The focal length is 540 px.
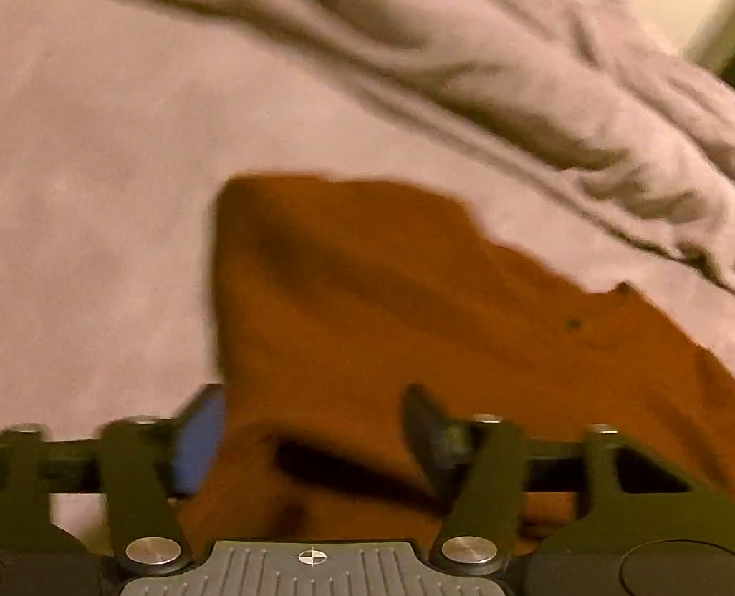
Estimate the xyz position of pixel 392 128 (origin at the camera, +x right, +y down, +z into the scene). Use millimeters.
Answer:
(23, -143, 442)

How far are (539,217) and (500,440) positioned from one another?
0.391m

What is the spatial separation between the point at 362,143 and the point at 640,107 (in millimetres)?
346

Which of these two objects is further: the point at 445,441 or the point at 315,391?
the point at 315,391

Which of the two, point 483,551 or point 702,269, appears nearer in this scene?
point 483,551

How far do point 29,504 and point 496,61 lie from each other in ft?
1.641

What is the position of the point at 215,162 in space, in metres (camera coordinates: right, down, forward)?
(-0.091, -0.082, 0.311)

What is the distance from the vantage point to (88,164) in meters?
0.261

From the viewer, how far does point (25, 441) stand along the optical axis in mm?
81

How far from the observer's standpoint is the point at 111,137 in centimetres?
28.3

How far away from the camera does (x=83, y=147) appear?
0.268 m

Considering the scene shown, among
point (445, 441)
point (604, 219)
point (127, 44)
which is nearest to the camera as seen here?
point (445, 441)

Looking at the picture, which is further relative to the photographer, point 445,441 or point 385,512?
point 385,512

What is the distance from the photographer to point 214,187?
296 millimetres

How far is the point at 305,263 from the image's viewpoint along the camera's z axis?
27.5cm

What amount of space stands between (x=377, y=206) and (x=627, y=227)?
13.29 inches

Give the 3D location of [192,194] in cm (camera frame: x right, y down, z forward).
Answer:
(-9.7, -5.8, 28.5)

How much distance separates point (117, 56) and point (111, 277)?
0.690 feet

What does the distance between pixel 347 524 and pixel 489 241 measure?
237 mm

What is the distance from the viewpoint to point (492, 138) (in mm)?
495

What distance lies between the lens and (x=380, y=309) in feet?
0.920

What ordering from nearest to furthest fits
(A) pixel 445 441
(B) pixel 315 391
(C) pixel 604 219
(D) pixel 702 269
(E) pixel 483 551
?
(E) pixel 483 551
(A) pixel 445 441
(B) pixel 315 391
(C) pixel 604 219
(D) pixel 702 269

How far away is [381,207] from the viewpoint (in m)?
0.331
